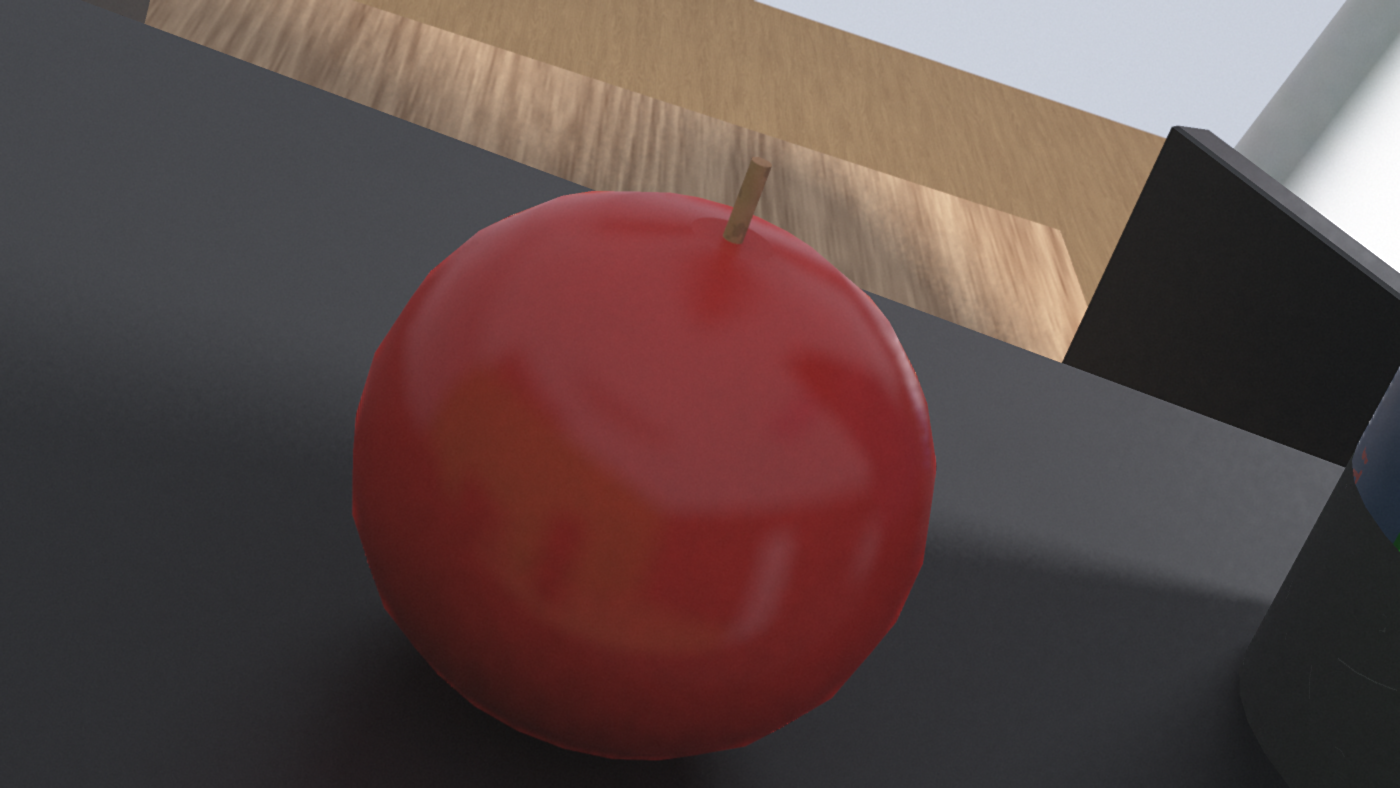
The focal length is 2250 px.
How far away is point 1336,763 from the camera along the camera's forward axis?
1.063 feet

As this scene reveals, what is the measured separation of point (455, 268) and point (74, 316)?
3.64 inches

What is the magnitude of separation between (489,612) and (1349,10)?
569 mm

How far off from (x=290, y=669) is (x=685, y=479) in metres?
0.063

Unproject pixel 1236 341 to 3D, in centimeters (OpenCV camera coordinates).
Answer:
(14.3, -1.4, 59.9)

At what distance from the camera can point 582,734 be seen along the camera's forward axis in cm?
26.0

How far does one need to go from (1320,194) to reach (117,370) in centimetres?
50.1

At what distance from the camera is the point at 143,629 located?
273 mm

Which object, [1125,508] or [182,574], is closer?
[182,574]

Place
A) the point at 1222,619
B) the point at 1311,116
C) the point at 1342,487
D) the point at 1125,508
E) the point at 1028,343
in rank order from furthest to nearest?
1. the point at 1028,343
2. the point at 1311,116
3. the point at 1125,508
4. the point at 1222,619
5. the point at 1342,487

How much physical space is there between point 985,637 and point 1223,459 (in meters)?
0.109

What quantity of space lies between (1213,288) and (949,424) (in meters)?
0.228

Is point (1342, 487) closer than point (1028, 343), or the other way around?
point (1342, 487)

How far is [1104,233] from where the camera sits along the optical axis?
14.042 feet

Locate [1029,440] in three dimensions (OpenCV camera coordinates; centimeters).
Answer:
(6.0, 0.8, 40.7)

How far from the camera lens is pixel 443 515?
0.822 feet

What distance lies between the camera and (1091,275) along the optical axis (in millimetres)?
4054

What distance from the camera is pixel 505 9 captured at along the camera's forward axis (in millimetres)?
4242

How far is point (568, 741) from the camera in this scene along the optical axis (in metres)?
0.264

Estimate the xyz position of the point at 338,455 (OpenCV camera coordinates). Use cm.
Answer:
(-5.2, 0.9, 32.3)

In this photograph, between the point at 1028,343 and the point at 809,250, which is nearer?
the point at 809,250

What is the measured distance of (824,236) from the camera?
4.328 feet

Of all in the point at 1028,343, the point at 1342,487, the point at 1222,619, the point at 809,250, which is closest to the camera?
the point at 809,250
